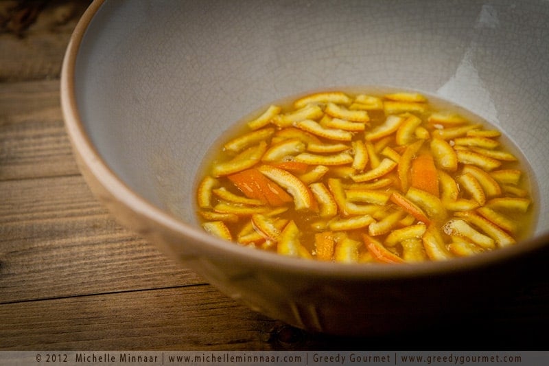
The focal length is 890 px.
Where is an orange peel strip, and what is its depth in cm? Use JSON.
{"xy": [260, 187], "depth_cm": 44.9}
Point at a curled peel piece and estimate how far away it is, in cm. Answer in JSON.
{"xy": [488, 229], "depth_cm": 42.1}
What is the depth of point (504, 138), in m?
0.481
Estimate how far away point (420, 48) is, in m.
0.510
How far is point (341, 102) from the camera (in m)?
0.507
